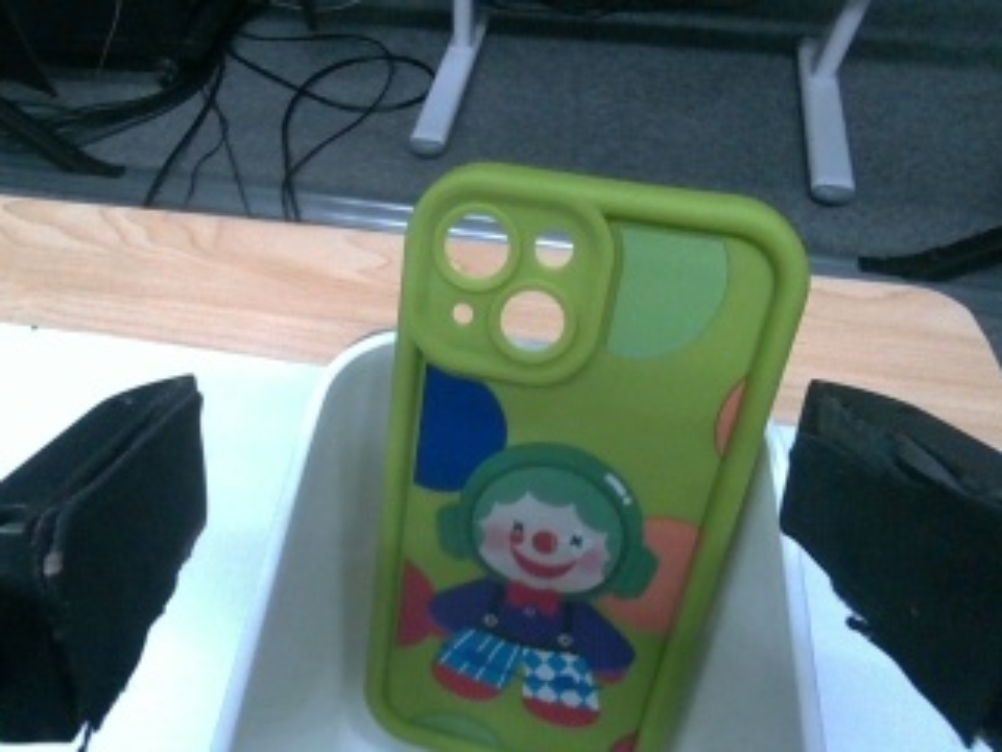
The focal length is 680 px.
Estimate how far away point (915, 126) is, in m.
1.34
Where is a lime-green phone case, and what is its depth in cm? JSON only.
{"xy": [599, 330], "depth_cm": 13.7}
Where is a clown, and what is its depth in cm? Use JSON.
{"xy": [543, 524], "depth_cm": 15.4}
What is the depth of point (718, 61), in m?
1.48
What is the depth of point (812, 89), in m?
1.35
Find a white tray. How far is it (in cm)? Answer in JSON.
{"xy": [295, 706], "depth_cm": 14.7}
